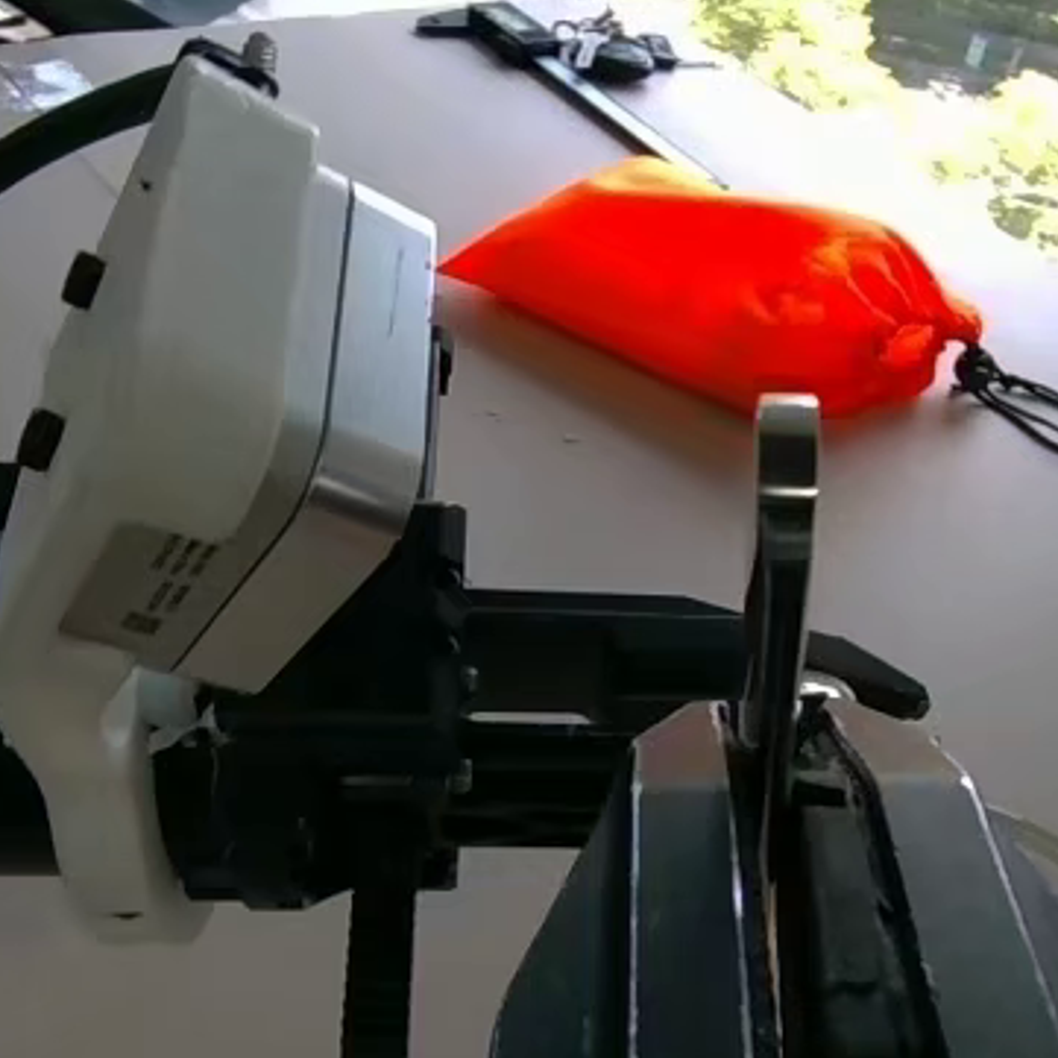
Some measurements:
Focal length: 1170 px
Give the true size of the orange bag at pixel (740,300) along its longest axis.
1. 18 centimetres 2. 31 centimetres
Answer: 1. 18 centimetres
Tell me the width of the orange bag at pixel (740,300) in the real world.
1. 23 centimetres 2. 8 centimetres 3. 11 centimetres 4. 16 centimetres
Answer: 2. 8 centimetres
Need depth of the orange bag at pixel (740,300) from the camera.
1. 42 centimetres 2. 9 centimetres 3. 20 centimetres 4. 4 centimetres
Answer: 1. 42 centimetres
